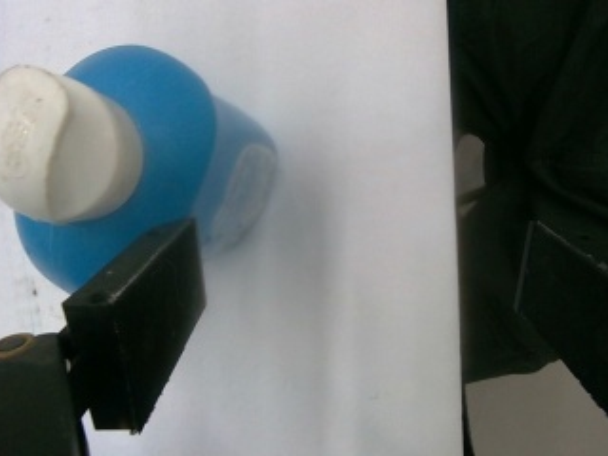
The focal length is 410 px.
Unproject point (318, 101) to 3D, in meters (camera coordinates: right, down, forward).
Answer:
(0.010, -0.084, 0.274)

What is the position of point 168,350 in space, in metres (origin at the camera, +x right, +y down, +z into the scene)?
(-0.027, 0.025, 0.083)

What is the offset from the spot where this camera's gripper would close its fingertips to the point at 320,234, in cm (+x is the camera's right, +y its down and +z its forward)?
(-0.3, -0.3, 16.8)

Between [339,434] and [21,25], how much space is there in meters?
0.354

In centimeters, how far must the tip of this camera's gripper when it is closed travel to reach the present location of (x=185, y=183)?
5.2

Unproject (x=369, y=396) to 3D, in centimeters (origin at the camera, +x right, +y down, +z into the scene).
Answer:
(4.6, 11.9, 28.8)

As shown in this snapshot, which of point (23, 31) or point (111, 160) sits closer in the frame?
point (111, 160)

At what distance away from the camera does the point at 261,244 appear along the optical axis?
11.17 inches

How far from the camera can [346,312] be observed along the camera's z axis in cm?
28.4

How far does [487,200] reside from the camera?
42.3 centimetres

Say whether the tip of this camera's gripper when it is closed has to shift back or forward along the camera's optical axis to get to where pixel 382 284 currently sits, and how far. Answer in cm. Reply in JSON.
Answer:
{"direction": "forward", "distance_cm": 16.8}

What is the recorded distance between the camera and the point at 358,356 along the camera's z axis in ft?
0.939

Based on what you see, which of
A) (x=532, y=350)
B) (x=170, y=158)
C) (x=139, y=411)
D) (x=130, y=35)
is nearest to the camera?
(x=139, y=411)

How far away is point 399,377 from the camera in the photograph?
0.286m

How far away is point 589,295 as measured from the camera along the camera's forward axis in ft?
0.245

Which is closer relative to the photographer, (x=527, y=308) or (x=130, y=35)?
(x=527, y=308)

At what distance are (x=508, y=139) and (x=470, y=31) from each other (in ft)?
0.378

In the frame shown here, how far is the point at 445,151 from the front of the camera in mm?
273

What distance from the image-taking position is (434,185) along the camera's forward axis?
275 mm

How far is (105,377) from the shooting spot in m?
0.068

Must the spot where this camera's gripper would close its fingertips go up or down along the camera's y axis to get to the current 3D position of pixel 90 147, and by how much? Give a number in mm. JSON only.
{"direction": "up", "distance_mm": 25}

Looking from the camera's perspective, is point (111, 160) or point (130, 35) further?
point (130, 35)

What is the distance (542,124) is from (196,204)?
1.231 ft

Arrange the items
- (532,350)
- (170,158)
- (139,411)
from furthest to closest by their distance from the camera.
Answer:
(532,350) > (170,158) > (139,411)

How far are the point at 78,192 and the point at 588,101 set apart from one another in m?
0.423

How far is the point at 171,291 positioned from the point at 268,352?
218 millimetres

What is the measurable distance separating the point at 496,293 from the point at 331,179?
0.225 meters
